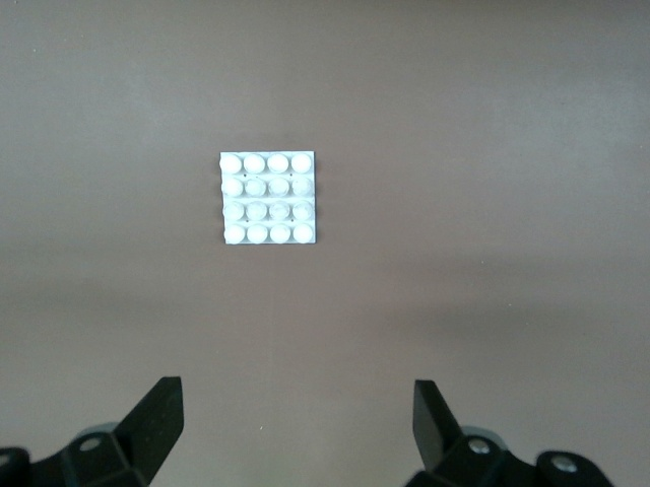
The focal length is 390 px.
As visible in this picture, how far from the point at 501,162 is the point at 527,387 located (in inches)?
13.63

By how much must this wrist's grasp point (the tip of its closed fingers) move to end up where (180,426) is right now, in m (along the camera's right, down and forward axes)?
(-0.089, 0.063, 0.100)

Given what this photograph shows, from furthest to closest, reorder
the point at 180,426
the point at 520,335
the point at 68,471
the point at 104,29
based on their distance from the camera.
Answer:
the point at 520,335
the point at 104,29
the point at 180,426
the point at 68,471

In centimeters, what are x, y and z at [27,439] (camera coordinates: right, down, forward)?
(-47.7, 31.1, 62.2)

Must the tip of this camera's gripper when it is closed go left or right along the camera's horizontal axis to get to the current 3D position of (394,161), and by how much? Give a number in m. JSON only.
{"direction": "right", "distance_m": 0.103}

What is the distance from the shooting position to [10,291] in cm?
57.5

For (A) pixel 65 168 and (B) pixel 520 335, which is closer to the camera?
(A) pixel 65 168

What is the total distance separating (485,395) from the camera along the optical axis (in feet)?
1.985

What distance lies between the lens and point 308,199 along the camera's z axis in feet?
1.793

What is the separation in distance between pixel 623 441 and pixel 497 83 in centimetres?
58.9

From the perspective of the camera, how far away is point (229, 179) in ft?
1.760

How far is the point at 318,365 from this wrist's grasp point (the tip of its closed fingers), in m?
0.450

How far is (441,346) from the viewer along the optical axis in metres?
0.590

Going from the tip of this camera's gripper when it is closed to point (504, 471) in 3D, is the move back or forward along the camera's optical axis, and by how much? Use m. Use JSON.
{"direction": "back", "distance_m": 0.066}

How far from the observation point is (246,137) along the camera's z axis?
1.752 feet

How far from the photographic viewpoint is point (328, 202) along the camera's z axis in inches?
21.69

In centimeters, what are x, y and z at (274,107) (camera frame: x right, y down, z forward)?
(-7.1, -18.5, 52.6)

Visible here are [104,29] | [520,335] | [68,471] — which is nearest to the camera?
[68,471]

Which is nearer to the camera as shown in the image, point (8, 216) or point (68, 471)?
point (68, 471)

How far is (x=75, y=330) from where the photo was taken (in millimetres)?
586

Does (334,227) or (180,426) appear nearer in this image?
(180,426)

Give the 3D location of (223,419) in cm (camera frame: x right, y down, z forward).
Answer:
(-16.3, 27.5, 61.4)

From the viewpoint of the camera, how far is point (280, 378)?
601 millimetres

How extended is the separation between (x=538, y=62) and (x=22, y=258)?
76.9 cm

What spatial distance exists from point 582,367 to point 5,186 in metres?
0.886

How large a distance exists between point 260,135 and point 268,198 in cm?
8.6

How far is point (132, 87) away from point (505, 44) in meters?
0.496
